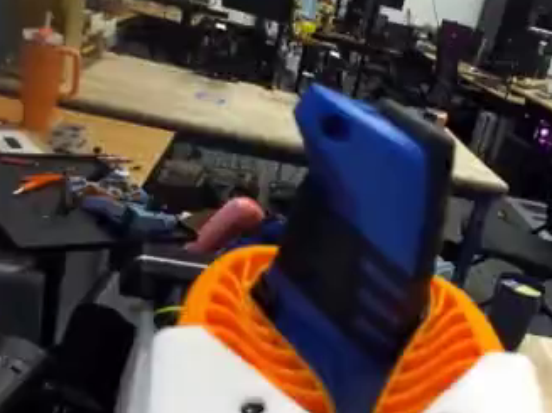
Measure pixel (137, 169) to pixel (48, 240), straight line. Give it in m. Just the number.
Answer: 0.766
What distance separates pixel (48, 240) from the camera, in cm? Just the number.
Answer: 92.8
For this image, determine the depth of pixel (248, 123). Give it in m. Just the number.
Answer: 2.237
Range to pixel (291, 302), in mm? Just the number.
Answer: 175
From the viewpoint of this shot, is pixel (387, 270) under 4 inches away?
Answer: no
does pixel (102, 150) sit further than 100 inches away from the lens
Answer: no
